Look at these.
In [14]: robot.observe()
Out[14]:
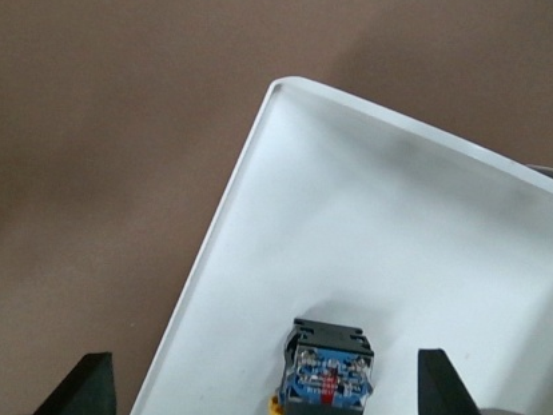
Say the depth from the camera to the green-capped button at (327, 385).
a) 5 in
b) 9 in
b

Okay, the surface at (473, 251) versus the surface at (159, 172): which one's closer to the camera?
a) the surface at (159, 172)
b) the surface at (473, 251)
b

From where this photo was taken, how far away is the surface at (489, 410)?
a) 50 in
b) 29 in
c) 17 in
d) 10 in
d

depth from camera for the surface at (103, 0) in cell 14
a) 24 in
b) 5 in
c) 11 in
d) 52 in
c

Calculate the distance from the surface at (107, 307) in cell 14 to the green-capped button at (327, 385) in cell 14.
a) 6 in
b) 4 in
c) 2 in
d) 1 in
a

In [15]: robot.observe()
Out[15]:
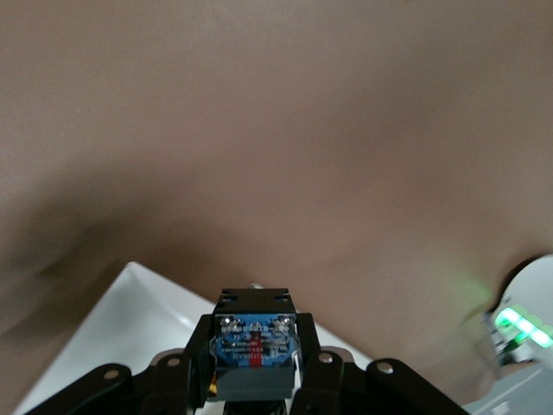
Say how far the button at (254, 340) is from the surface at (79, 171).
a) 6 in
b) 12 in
b

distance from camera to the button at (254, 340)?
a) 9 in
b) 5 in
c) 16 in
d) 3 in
b

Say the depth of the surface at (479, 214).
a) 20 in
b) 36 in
a

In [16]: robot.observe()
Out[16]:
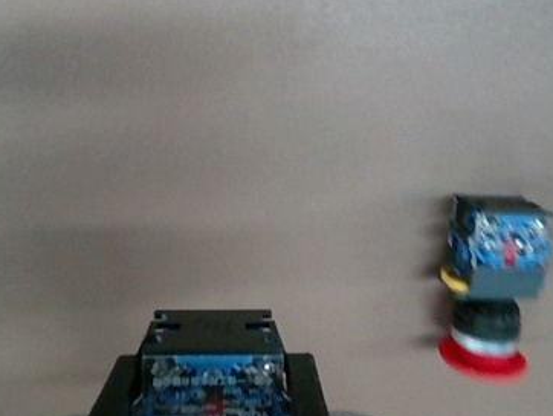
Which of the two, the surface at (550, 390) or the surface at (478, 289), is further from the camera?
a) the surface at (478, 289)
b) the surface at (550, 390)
b

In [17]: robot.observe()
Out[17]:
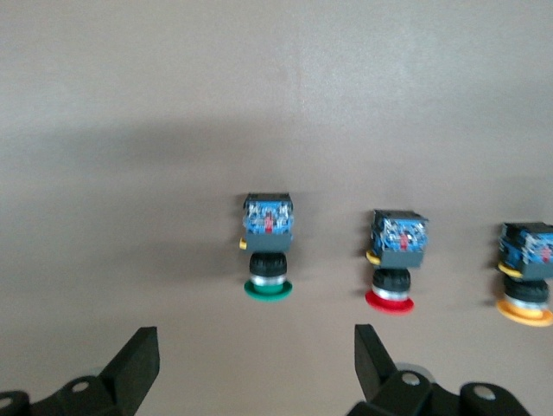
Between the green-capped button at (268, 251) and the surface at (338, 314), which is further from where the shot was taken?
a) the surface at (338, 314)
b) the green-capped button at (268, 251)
a

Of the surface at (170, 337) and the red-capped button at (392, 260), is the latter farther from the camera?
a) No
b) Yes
a

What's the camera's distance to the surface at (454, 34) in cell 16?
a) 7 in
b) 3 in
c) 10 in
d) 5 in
c

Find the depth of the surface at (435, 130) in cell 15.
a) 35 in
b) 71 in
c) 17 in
c

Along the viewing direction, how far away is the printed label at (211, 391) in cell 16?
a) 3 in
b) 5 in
b

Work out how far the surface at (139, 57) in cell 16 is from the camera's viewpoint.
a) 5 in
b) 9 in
b

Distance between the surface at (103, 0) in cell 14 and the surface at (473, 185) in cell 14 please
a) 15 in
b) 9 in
b

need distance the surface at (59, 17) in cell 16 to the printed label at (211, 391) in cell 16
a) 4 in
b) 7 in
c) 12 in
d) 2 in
b

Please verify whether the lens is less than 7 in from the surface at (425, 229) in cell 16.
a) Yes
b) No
b

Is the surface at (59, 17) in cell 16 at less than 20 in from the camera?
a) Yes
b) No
a

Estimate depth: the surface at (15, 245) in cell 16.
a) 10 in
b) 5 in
a

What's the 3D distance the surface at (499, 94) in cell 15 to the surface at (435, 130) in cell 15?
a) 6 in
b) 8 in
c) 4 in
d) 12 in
c

